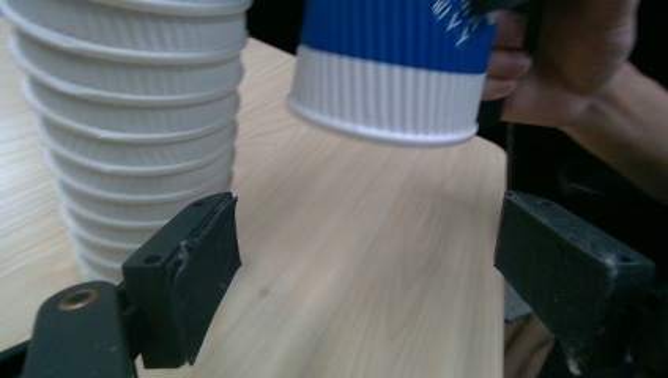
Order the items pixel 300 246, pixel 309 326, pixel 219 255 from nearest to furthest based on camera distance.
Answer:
pixel 219 255 → pixel 309 326 → pixel 300 246

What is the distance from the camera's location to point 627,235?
330 millimetres

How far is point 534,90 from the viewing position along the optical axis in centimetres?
20.5

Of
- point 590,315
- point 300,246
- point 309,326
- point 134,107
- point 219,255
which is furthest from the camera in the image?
point 300,246

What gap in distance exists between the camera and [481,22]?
101mm

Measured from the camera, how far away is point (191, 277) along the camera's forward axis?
0.239 ft

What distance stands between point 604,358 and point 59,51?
0.15m

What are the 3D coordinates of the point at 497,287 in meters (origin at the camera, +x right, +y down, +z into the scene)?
(0.128, 0.078, 0.269)

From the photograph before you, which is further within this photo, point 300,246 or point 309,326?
point 300,246

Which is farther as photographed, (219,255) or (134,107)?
(134,107)

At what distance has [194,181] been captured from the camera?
0.484 feet

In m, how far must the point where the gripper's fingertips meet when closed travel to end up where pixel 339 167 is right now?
0.23

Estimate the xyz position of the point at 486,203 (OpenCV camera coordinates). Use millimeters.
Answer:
(162, 16, 365)

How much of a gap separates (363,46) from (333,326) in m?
0.16

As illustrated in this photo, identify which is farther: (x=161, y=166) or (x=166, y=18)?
(x=161, y=166)

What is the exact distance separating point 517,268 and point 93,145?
0.460ft

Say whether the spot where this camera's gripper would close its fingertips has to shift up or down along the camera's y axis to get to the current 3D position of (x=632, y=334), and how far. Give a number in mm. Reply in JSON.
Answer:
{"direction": "down", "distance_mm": 18}

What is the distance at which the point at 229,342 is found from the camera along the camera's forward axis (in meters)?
0.18

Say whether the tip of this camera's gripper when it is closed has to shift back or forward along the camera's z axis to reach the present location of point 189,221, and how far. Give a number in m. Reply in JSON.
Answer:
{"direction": "back", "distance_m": 0.033}

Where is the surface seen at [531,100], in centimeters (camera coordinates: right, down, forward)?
(12.0, -5.4, 20.7)

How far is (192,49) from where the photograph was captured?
4.43 inches

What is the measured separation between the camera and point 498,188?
403 millimetres

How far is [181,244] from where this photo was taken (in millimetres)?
72

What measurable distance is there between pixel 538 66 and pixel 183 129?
0.647 feet

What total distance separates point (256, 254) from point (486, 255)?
197mm

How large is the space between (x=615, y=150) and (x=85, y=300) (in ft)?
1.07

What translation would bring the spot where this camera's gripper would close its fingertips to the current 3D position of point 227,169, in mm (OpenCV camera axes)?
(-62, -17, 54)
